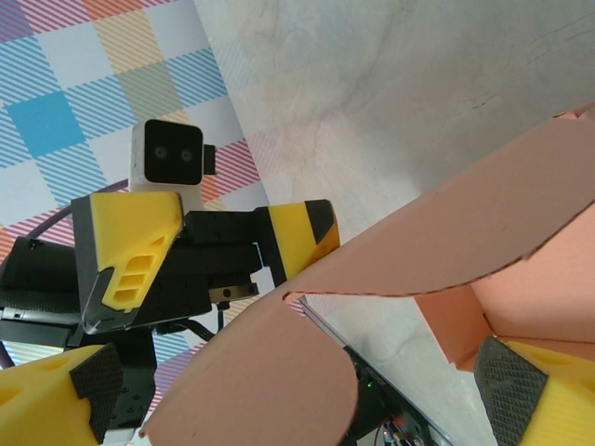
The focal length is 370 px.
Compute the depth of point (403, 393) in camera coordinates. Reply in plain English.
As far as I can tell, point (403, 393) is 17.9 inches from the camera.
How far are point (479, 347) and point (295, 223) from each other? Reply in plain English.
The 3D distance between point (479, 347) and point (295, 223) comes to 5.8 inches.
What is the depth value of point (567, 90)? Reply in plain English.
The depth of point (567, 90) is 5.7 inches.
Estimate how far point (351, 17) lies from point (47, 303) in the physical scene. Reply in plain English.
The estimated distance from point (351, 17) to point (47, 303) is 11.0 inches.
How far would I have to move to get from point (567, 90) to point (154, 127) in a straight line? Reply in plain English.
The estimated distance from point (154, 127) to point (567, 90) is 8.6 inches.
If I'm looking through this camera, how far away is point (351, 17)? Reply in plain English.
Along the camera's viewing axis, point (351, 17) is 9.7 inches out.
